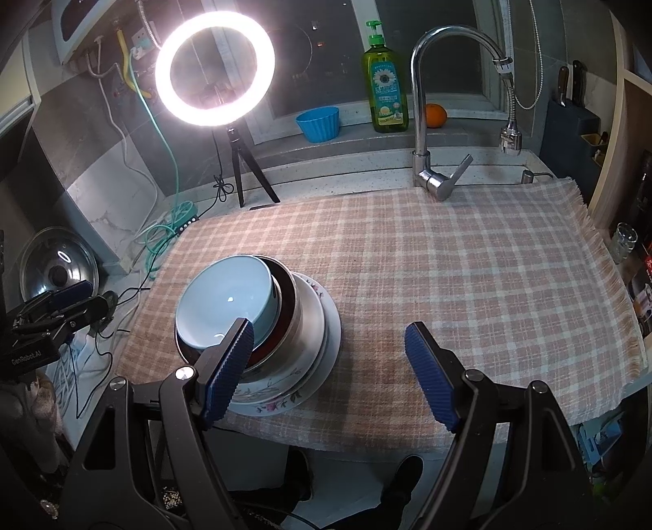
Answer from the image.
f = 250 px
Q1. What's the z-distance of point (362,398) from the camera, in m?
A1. approximately 0.246m

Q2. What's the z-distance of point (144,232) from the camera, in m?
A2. approximately 0.556m

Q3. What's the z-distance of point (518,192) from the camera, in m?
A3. approximately 0.390m

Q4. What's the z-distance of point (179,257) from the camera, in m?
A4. approximately 0.494m

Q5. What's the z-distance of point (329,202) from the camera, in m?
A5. approximately 0.494m

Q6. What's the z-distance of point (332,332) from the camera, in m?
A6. approximately 0.275m

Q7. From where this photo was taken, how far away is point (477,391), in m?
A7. approximately 0.062m

